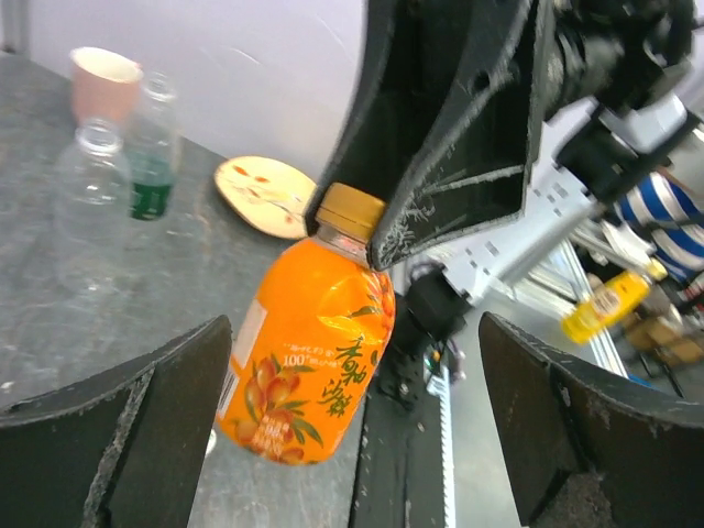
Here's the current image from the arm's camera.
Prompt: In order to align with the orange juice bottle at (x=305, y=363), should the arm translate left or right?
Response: left

